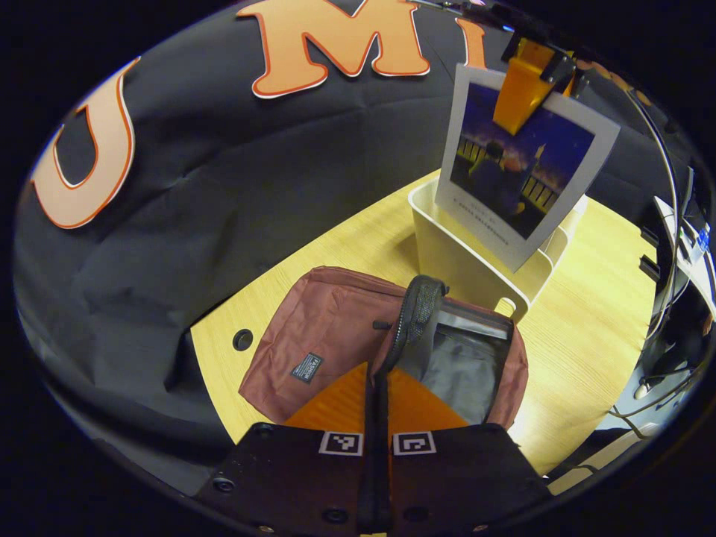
point-to-point distance the cream bookshelf near (466, 261)–the maroon schoolbag near (316, 335): 25.2cm.
the book near (526, 165) → the surface at (302, 169) length: 37.9cm.
direct distance the surface at (216, 233)–the surface at (494, 224): 46.1cm.
the surface at (504, 296) distance from the surface at (266, 325): 44.6cm.
